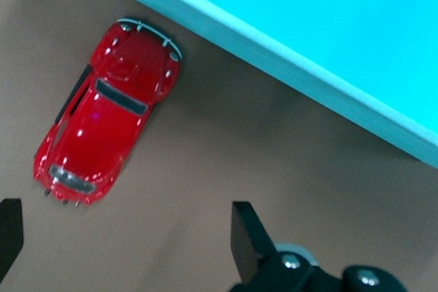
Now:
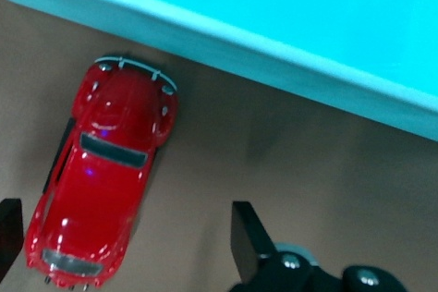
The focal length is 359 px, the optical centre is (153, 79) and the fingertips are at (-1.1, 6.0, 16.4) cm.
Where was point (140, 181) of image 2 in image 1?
[138, 126]
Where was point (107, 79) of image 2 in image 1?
[126, 38]
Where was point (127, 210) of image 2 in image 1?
[122, 148]
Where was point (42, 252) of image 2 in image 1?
[49, 168]
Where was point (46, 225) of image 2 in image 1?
[56, 148]
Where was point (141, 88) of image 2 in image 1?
[153, 51]
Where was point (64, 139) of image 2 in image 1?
[80, 80]
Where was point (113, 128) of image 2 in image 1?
[123, 80]
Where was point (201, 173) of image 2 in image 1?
[189, 132]
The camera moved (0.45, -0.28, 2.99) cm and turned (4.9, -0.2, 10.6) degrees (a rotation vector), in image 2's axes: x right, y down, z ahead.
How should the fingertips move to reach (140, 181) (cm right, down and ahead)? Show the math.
In image 1: (138, 126)
Lens distortion: small
Corrected for the turn = (138, 126) rotated by (-4.9, 0.2, -10.6) degrees = (151, 159)
Shift in y = 159 - 181 = -22 px
Pixels from centre = 159 - 79 = 80 px
Depth = (focal length * move down - pixels from centre * move ahead) / shift = (359 * (-0.28) - 80 * 2.99) / (-22) = (-100.52 - 239.2) / (-22) = -339.72 / (-22) = 15.4 cm
Right of the camera = (x - centre x) * depth / focal length = (140 - 153) * 15.4 / 359 = -0.6 cm
Down from the camera = (y - centre y) * depth / focal length = (181 - 79) * 15.4 / 359 = 4.4 cm
From the fingertips = (right, down, depth) - fingertips = (-0.6, 4.4, 15.4) - (-1.1, 6.0, 16.4) = (0.5, -1.6, -1.0) cm
Between the fingers? maybe
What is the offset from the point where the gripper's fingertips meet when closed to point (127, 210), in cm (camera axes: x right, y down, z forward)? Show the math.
In image 1: (122, 148)
Lens distortion: small
Corrected for the turn = (122, 148) rotated by (-4.9, 0.2, -10.6) degrees = (139, 185)
Shift in y = 185 - 210 = -25 px
Pixels from centre = 185 - 79 = 106 px
Depth = (focal length * move down - pixels from centre * move ahead) / shift = (359 * (-0.28) - 106 * 2.99) / (-25) = (-100.52 - 316.94) / (-25) = -417.46 / (-25) = 16.7 cm
Right of the camera = (x - centre x) * depth / focal length = (127 - 153) * 16.7 / 359 = -1.2 cm
Down from the camera = (y - centre y) * depth / focal length = (210 - 79) * 16.7 / 359 = 6.1 cm
From the fingertips = (right, down, depth) - fingertips = (-1.2, 6.1, 16.7) - (-1.1, 6.0, 16.4) = (-0.1, 0.1, 0.3) cm
Between the fingers? yes
